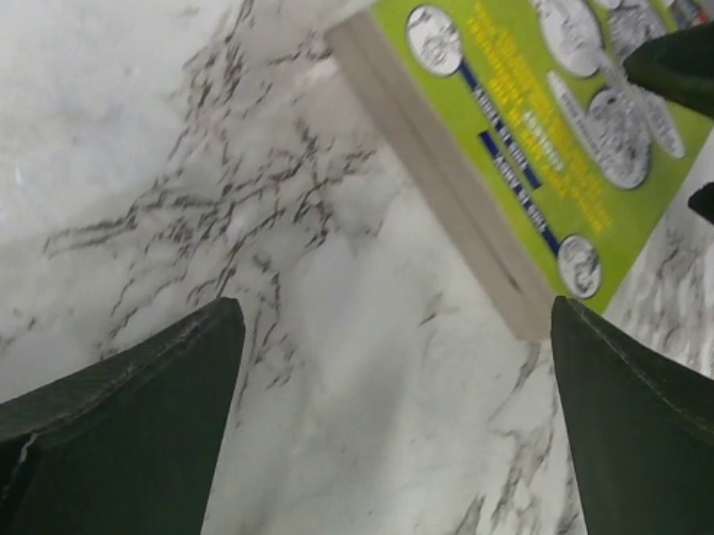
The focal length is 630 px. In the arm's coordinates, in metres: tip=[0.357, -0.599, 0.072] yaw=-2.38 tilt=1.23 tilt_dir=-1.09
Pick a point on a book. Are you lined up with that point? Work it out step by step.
Book: at (544, 94)
Spot straight below the gripper: (304, 327)
Gap right in the image ≈ 0.076 m
Gap up in the image ≈ 0.087 m
Image right, in the arm's axes = (cos(yaw), sin(yaw)) = (cos(-2.38), sin(-2.38)) = (-0.724, -0.690)
Image up, in the arm's axes = (-sin(yaw), cos(yaw)) = (0.690, -0.724)
Move = gap right × image right + gap up × image up = 0.076 × (-0.724, -0.690) + 0.087 × (0.690, -0.724) = (0.005, -0.115) m
Target = tip + move = (0.357, -0.599) + (0.005, -0.115) = (0.362, -0.714) m
Length of the move = √(0.005² + (-0.115)²) = 0.115 m
Lined up (within 0.02 m)? 0.115 ≥ 0.02, so no
